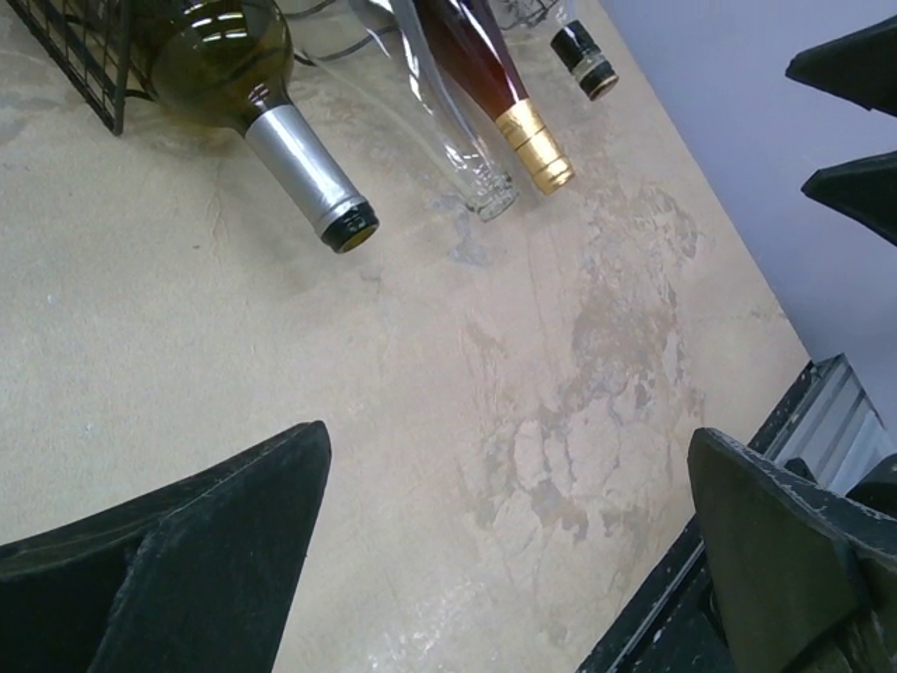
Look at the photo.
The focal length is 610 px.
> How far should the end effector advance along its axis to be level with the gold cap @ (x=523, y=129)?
That'd be 12.1 inches.
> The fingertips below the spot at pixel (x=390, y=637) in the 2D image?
No.
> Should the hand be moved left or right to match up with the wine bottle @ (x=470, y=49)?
Hmm, left.
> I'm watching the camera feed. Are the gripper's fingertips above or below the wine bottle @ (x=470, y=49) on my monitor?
The gripper's fingertips appear below the wine bottle @ (x=470, y=49) in the picture.
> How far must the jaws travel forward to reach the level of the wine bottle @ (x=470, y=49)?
13.2 inches forward.
